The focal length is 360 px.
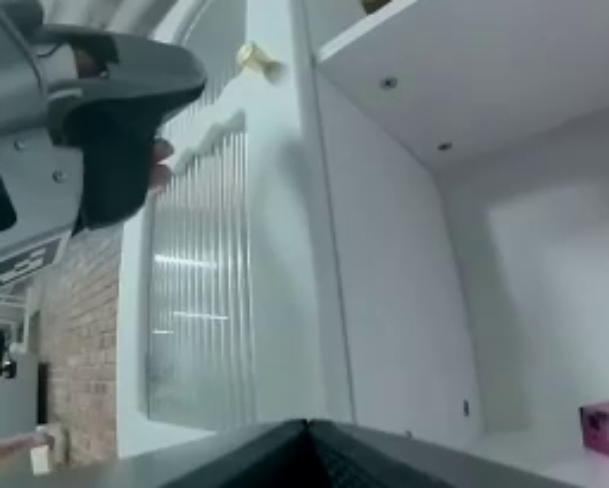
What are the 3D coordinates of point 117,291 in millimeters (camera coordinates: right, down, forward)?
(-691, 175, 1250)

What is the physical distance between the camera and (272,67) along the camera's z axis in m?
0.267

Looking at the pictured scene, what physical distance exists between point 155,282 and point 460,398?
0.316m

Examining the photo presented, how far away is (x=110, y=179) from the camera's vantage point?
0.197 meters

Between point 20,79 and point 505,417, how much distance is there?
0.459 m

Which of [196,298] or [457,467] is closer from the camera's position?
[457,467]

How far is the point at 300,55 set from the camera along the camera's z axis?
254 millimetres

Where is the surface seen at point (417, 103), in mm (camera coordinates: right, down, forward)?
(101, -127, 306)

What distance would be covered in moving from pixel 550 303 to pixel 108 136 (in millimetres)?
404

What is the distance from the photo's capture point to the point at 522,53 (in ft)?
0.808

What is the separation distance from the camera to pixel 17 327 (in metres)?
2.395

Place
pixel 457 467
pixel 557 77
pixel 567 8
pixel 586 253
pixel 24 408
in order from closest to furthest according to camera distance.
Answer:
1. pixel 457 467
2. pixel 567 8
3. pixel 557 77
4. pixel 586 253
5. pixel 24 408

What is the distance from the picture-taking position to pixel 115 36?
16.4 cm

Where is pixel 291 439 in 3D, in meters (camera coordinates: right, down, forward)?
(-0.004, 0.056, 0.097)

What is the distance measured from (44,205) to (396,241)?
9.18 inches

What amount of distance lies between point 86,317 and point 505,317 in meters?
1.656

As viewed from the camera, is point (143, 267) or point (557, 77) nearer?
point (557, 77)

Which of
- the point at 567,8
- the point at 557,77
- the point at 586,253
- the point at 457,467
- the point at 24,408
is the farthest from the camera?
the point at 24,408

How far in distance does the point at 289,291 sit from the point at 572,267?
0.297 metres

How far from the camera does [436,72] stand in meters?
0.269

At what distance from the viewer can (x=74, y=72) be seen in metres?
0.155

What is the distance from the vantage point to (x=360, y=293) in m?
0.217

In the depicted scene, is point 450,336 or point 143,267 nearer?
point 450,336
